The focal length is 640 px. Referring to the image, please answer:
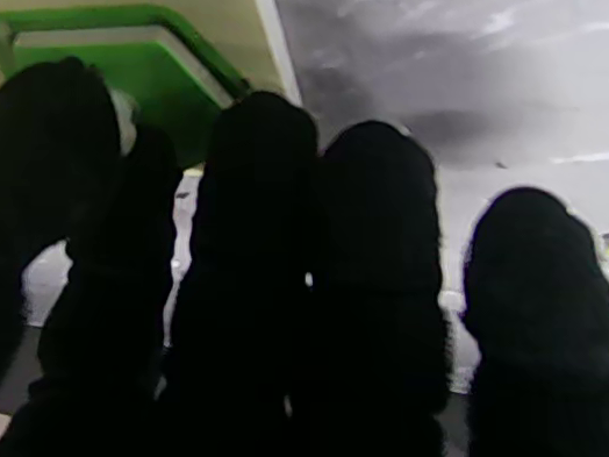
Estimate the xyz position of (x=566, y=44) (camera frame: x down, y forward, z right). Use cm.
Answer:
(-2.6, 9.9, 3.6)

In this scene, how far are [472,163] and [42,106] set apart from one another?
8.7cm

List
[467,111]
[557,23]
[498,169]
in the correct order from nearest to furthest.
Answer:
1. [557,23]
2. [467,111]
3. [498,169]

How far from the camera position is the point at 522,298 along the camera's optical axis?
0.376ft

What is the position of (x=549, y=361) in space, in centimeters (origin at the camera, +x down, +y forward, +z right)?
(2.1, 11.8, 3.8)

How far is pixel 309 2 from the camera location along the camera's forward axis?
0.302 feet

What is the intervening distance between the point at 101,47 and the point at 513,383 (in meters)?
0.09

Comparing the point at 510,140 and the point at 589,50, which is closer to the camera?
the point at 589,50

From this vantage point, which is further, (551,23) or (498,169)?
(498,169)

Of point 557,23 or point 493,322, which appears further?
point 493,322

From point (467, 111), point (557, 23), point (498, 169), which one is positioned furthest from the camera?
point (498, 169)

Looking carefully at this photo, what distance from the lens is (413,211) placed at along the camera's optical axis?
0.11m

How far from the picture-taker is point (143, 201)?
0.395ft

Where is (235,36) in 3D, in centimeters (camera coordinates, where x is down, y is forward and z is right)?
(-2.9, 9.6, -1.1)

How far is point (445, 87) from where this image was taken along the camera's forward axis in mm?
111

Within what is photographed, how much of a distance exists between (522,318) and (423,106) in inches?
1.50

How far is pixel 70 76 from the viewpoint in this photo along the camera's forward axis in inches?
3.34

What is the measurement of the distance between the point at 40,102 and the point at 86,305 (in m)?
0.05

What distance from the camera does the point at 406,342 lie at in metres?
0.11

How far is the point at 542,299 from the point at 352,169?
37mm

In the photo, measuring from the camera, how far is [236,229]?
10.7cm

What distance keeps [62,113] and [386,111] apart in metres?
0.06

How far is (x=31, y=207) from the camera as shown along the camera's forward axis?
71mm
